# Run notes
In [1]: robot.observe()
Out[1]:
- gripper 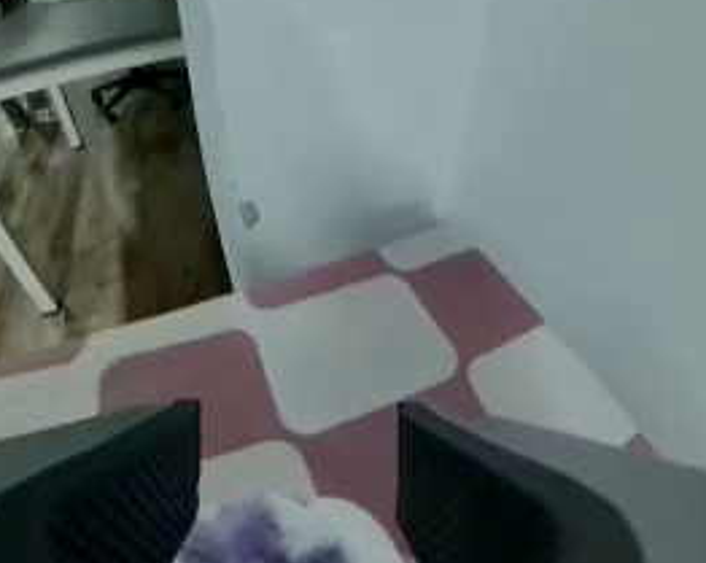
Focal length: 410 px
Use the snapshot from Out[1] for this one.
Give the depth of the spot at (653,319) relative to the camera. Around 0.196 meters.
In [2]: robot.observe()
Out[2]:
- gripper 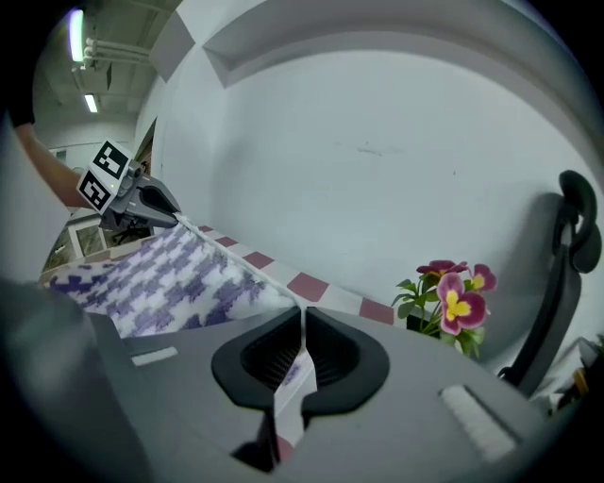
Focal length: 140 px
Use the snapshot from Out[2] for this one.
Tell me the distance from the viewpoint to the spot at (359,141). Around 0.248 meters.
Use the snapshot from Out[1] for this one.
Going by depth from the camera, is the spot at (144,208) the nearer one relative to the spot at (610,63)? No.
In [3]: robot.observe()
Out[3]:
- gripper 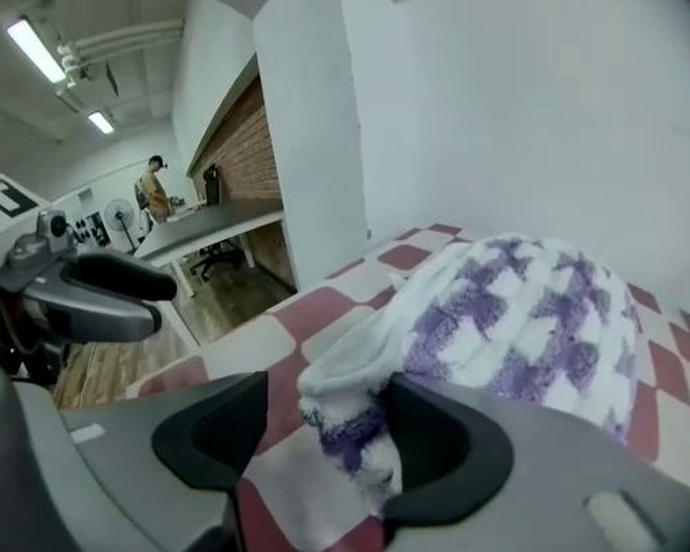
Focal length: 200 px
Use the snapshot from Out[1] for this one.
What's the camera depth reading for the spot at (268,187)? Around 0.287 meters.
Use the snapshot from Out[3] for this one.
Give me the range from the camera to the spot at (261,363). Around 0.173 meters.
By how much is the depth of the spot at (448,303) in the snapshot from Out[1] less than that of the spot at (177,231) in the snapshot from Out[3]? 0.665 meters.
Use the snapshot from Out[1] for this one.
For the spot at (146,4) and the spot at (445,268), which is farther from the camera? The spot at (146,4).
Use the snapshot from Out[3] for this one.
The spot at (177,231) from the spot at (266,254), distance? Around 0.840 meters.
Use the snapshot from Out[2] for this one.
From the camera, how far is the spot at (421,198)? Around 0.220 meters.
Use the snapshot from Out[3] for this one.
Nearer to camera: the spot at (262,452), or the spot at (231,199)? The spot at (262,452).
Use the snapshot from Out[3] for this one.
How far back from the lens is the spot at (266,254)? Around 1.697 meters.
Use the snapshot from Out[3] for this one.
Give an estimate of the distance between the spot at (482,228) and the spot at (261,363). Around 0.506 meters.
